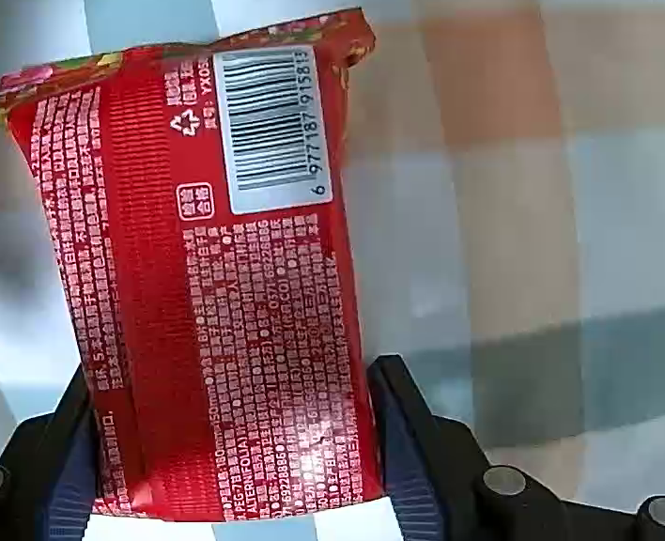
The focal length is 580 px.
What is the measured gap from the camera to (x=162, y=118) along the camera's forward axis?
0.289 feet

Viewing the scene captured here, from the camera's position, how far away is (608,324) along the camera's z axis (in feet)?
0.426

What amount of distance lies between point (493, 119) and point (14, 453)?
11.1 cm

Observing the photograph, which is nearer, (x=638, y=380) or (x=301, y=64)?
(x=301, y=64)

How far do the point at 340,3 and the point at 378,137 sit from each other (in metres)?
0.029

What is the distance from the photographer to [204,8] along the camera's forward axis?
11.1 centimetres

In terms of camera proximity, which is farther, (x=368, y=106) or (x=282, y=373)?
(x=368, y=106)

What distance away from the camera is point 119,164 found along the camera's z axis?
0.289 ft

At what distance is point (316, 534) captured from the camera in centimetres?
14.4

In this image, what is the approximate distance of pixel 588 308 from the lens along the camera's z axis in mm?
129

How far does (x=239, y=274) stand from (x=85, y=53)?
2.55 inches

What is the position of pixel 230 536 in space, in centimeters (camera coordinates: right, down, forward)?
(-2.5, 7.3, 14.4)

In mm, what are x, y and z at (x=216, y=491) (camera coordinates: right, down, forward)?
(-20, 40, 98)

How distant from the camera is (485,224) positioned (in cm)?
12.3

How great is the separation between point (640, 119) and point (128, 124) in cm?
11.0

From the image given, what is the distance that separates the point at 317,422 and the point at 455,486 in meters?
0.028

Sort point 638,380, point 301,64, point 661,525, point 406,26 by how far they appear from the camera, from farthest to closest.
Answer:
point 638,380 > point 406,26 > point 301,64 > point 661,525

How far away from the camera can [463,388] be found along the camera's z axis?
0.133m

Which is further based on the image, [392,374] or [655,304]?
[655,304]

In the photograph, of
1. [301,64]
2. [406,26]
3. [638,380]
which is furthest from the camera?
[638,380]

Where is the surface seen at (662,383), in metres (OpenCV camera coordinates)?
(0.089, 0.031, 0.134)

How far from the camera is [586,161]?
12.0 cm

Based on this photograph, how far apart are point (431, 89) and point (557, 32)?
0.032 metres
